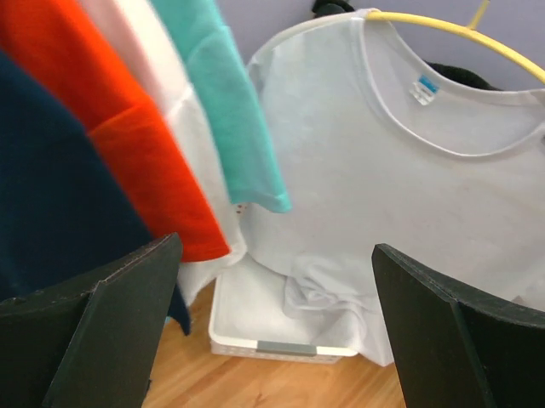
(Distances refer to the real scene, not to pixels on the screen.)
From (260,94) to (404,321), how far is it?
34.0 centimetres

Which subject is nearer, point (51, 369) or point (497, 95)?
point (51, 369)

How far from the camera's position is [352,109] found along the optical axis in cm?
34.6

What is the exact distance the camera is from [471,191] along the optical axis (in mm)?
331

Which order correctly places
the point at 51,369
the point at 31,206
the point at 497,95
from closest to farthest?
the point at 51,369 → the point at 31,206 → the point at 497,95

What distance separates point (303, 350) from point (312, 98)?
0.317 m

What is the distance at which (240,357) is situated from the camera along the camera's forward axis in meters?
0.490

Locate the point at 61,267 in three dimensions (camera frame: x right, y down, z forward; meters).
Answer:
(-0.122, 0.034, 0.186)

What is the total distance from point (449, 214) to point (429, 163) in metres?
0.064

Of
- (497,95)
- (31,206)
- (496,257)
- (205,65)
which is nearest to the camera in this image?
(31,206)

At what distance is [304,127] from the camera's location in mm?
383

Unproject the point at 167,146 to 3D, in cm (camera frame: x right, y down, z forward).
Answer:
(-6.6, -3.6, 19.8)

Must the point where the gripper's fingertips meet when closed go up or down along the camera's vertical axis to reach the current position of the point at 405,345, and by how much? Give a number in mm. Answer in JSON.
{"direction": "down", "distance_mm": 28}

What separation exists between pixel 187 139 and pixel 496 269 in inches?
13.75

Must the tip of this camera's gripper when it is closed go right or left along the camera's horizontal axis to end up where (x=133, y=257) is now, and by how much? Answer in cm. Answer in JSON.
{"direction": "left", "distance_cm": 4.9}

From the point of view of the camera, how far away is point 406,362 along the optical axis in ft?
0.360

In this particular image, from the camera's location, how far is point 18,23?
6.01 inches

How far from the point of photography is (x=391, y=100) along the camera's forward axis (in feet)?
1.089

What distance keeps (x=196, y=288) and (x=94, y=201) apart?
0.172 meters

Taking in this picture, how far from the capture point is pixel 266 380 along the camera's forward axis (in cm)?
47.7

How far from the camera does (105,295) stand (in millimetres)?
86

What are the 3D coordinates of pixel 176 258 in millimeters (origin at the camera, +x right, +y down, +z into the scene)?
(-44, 23, 146)

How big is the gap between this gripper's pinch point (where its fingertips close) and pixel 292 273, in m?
0.416

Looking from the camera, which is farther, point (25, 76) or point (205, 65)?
point (205, 65)

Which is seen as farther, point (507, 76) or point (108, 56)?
point (507, 76)

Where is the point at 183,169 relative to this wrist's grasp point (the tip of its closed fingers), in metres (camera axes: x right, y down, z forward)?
(-0.059, -0.042, 0.062)

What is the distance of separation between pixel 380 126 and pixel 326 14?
1.570ft
